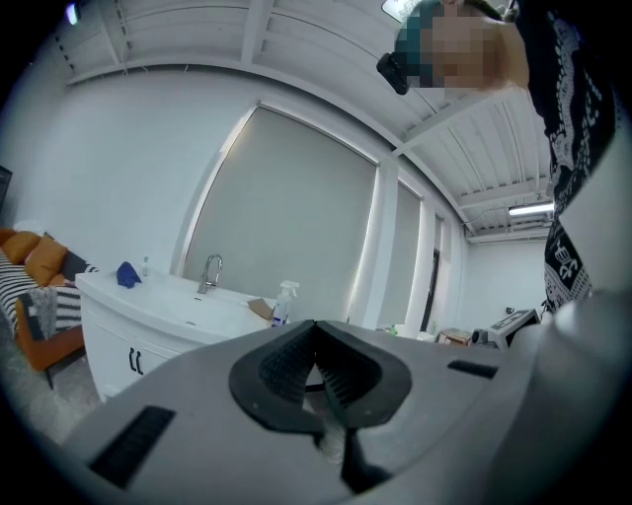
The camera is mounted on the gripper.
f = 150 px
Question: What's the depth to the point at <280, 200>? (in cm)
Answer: 123.0 cm

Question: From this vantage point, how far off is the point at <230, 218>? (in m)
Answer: 1.062 m

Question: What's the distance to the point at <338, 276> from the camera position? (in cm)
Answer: 144.5 cm

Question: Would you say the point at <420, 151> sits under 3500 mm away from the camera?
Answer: yes

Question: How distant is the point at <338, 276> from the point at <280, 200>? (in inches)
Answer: 35.1 in

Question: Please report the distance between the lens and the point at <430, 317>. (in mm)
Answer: 2242 mm

